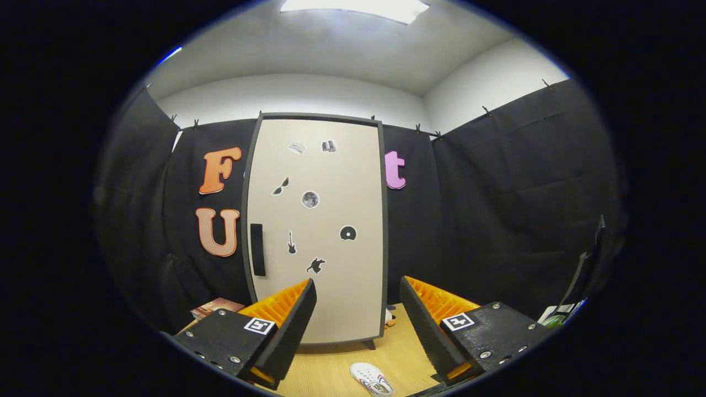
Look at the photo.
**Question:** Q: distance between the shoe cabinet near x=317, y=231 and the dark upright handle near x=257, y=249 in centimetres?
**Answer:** 14.7

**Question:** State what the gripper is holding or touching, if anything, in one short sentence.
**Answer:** The gripper is not holding anything; its jaws are open and empty.

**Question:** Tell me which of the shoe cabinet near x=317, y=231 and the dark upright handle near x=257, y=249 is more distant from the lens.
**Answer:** shoe cabinet

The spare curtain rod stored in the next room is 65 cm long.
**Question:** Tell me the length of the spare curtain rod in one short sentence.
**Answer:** The spare curtain rod is 65 cm long.

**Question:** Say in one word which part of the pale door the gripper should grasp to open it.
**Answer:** Handle

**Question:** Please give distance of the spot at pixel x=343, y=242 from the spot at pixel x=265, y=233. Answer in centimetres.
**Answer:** 18.7

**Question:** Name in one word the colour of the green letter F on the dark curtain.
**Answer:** Orange

